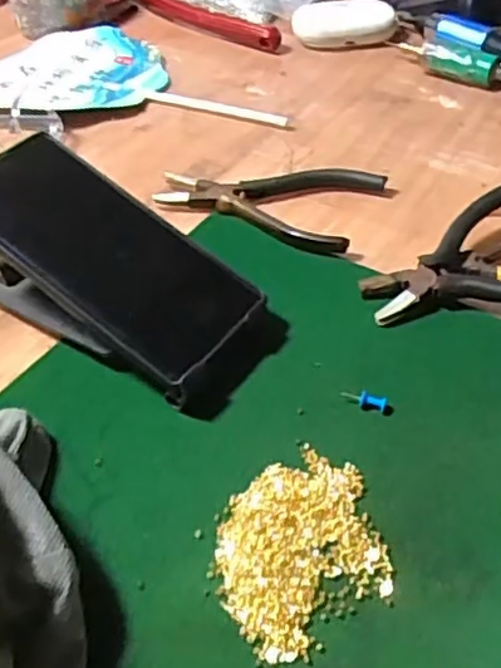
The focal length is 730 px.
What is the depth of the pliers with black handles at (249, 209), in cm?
49.4
